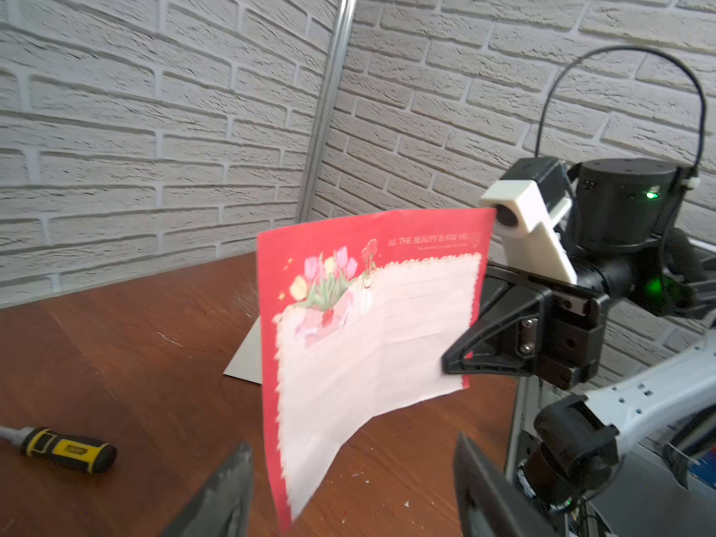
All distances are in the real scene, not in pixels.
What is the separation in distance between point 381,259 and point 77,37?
0.562m

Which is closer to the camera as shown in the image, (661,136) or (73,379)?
(73,379)

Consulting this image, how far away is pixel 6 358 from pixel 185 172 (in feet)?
1.295

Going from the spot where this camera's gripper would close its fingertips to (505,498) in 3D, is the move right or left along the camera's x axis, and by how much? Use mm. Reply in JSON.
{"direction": "right", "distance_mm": 35}

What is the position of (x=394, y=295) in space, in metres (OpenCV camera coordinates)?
(0.021, 0.015, 0.178)

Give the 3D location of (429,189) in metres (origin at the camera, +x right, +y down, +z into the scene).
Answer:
(0.176, -0.181, 0.756)

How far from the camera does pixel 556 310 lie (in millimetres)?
221

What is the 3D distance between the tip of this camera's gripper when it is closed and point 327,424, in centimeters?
7.9

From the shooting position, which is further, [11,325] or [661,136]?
[661,136]

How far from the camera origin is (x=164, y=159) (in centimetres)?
58.4

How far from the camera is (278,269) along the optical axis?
0.126m

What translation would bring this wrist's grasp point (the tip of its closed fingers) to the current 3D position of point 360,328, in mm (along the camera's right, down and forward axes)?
(3, -22, 77)

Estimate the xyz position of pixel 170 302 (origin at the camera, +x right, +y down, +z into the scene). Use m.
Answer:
(-0.350, 0.060, 0.557)

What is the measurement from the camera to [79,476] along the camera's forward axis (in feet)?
0.985

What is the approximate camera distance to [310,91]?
806 mm

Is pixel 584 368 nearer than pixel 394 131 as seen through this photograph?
Yes

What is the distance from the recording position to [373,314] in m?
0.173

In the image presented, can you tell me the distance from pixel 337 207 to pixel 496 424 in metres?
0.650

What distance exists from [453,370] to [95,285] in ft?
2.183

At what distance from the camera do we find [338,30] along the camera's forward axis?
0.772 metres

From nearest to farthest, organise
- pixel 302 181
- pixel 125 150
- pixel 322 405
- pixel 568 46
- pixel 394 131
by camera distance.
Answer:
pixel 322 405, pixel 125 150, pixel 568 46, pixel 394 131, pixel 302 181

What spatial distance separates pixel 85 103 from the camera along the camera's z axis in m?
0.460

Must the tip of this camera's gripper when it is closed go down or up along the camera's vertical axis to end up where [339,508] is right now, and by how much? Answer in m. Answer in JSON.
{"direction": "down", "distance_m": 0.213}

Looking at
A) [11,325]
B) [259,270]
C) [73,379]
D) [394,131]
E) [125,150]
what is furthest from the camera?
[394,131]

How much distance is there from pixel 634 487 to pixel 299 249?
0.731m

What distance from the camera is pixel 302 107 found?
80.7 cm

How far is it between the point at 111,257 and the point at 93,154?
0.583ft
